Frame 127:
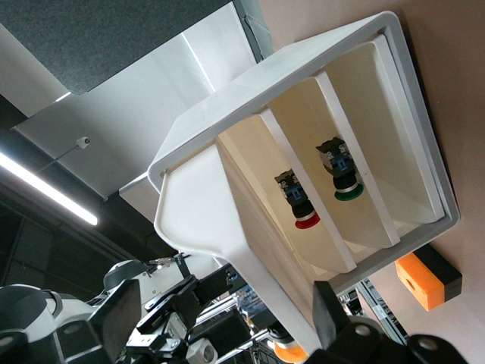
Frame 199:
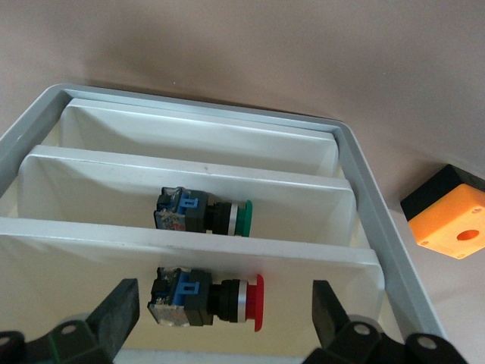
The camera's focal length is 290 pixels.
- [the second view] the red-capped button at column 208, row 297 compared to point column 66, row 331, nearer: point column 66, row 331
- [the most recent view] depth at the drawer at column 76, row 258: 18.9 cm
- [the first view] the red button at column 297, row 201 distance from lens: 38.9 cm
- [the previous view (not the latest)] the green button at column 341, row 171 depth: 36.8 cm
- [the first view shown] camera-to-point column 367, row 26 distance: 27.8 cm
